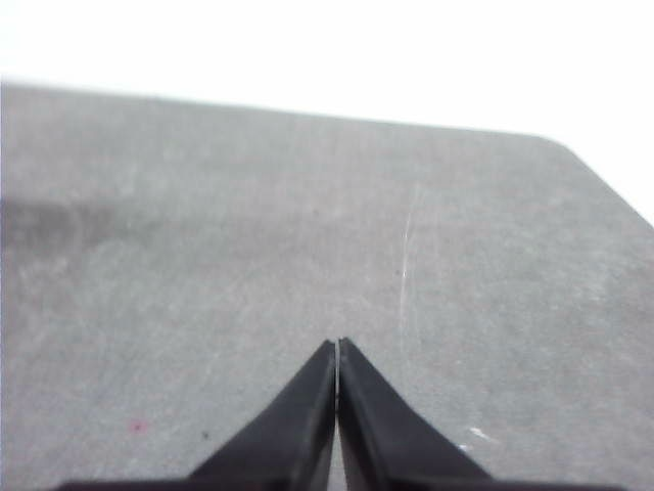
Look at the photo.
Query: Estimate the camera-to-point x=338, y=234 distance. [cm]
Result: 42.9
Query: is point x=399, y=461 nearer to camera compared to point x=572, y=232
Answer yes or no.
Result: yes
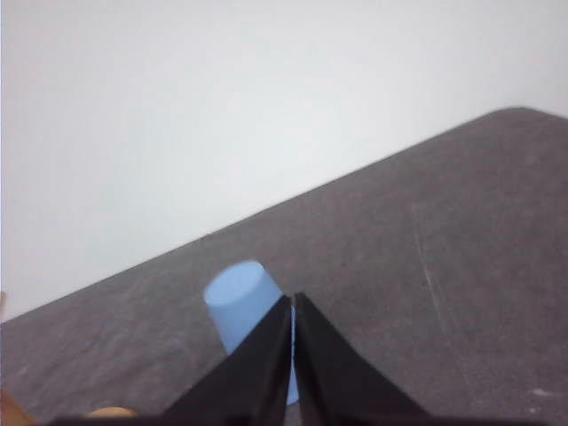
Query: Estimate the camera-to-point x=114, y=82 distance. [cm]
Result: 64.3
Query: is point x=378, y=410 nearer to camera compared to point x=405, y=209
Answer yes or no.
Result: yes
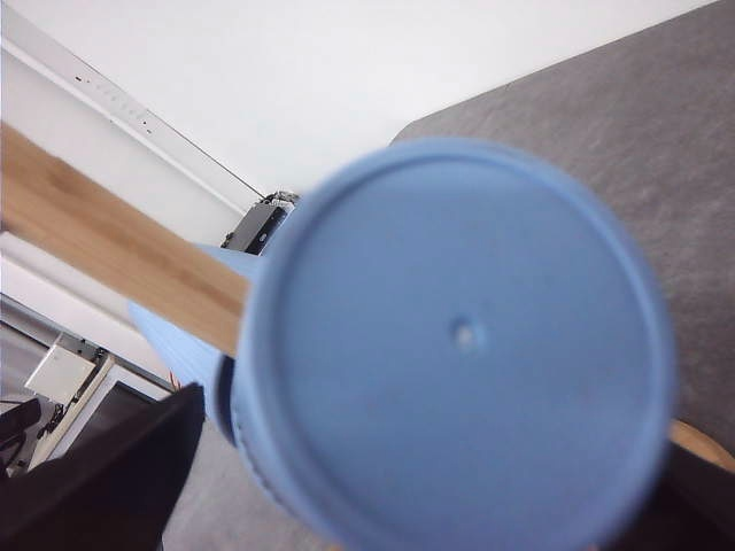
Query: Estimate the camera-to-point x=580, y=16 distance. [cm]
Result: 57.1
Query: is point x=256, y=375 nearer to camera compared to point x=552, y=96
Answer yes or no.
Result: yes
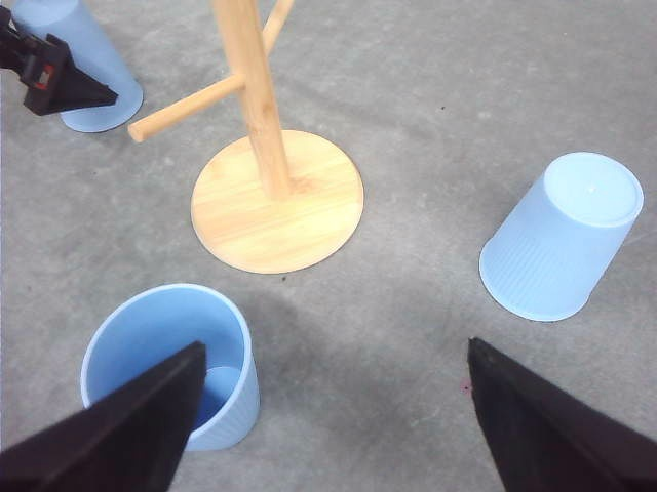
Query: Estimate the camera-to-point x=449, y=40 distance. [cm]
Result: 51.9
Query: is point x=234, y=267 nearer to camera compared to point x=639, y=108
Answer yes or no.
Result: yes
